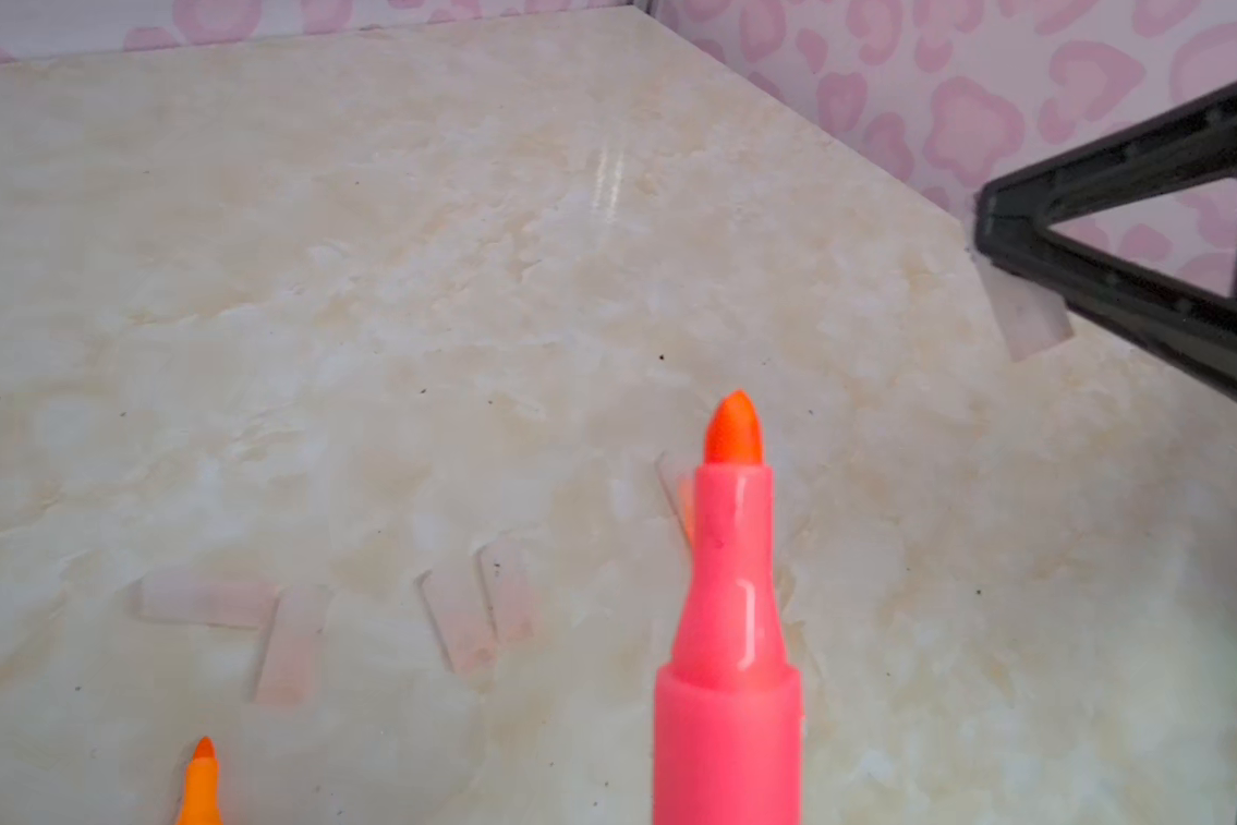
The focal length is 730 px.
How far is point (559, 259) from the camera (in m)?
0.433
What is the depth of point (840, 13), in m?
0.678
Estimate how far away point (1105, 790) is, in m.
0.306
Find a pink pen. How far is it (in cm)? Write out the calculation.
Pixel: (728, 704)
Endpoints: (653, 757), (799, 760)
Size in pixels = √((799 − 653)² + (760 − 757)²) = 146 px
Real size ≈ 1.4 cm
Distance from the camera = focal length × real size ÷ size in pixels = 730 × 1.4 ÷ 146 = 7.0 cm
